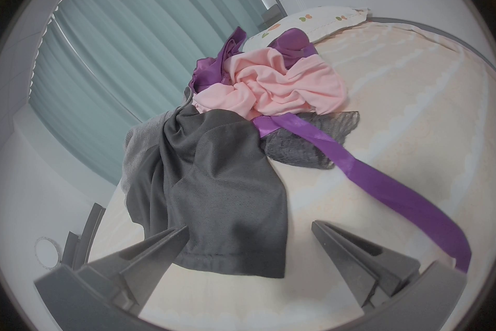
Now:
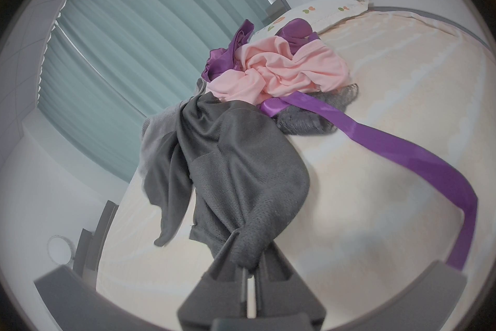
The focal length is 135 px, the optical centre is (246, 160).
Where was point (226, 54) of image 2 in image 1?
[214, 65]
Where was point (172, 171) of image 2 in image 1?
[154, 190]
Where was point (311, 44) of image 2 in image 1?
[308, 60]
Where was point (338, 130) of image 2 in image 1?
[335, 166]
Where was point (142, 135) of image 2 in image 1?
[125, 146]
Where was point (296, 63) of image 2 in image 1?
[290, 80]
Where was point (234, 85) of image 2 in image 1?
[221, 101]
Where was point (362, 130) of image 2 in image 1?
[360, 168]
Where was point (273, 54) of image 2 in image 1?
[265, 67]
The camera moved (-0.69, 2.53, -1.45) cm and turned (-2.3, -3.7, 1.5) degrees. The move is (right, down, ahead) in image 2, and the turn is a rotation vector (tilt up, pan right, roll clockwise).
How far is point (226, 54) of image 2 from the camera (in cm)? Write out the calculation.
Same point in image 1: (214, 65)
Lens distortion: too large to triangulate
Estimated depth ~ 17.7 cm
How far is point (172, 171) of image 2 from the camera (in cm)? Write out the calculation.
Same point in image 1: (154, 190)
Lens distortion: too large to triangulate
Estimated depth ~ 20.1 cm
